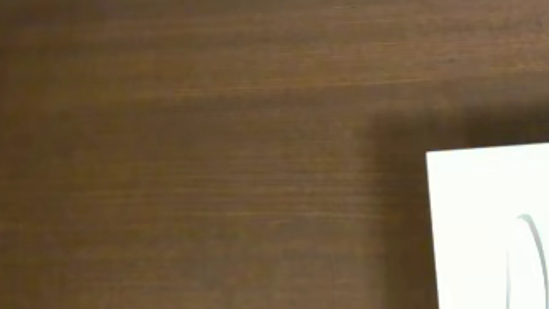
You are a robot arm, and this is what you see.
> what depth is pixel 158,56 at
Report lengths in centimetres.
Approximately 46.0 centimetres
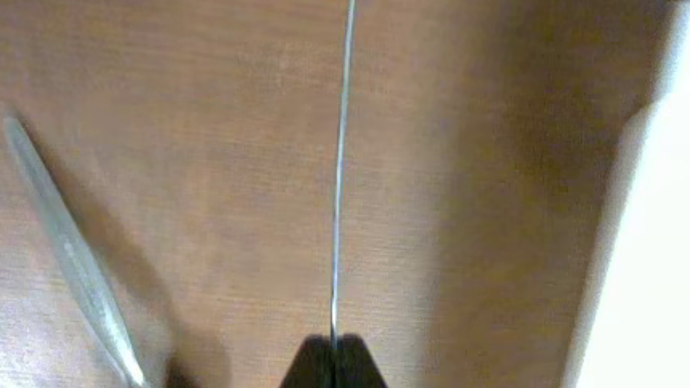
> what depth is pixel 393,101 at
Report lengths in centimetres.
Approximately 14.0 centimetres
